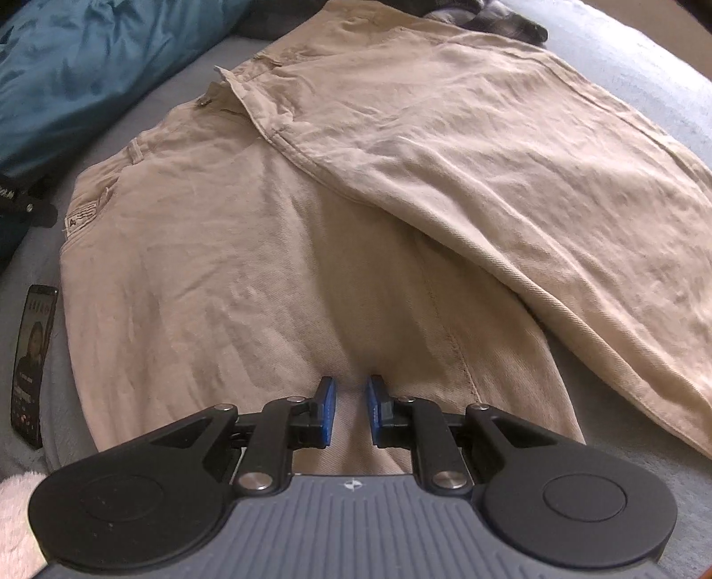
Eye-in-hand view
<question>the depth at the trousers at (266, 245) in cm? Answer in JSON.</question>
<answer>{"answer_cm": 19.4}</answer>
<question>Along the viewing direction, how far away is the surface at (269, 554) in cm? Answer in JSON.</question>
<answer>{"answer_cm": 4.0}</answer>
<question>What is the depth value of the surface at (442, 259) in cm? Answer in JSON.</question>
<answer>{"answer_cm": 16.9}</answer>
<question>The surface at (440, 463) or the surface at (118, 405): which one is farther away from the camera? Answer in JSON.</question>
<answer>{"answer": "surface at (118, 405)"}</answer>
<question>Estimate the distance between the camera and the surface at (375, 75). [cm] Answer in JSON.</question>
<answer>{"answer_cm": 25.6}</answer>
<question>What is the depth value of the surface at (240, 381) in cm? Answer in JSON.</question>
<answer>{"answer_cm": 16.8}</answer>
<question>What distance is the surface at (348, 332) from the camera at in cm? Answer in JSON.</question>
<answer>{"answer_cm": 16.4}</answer>
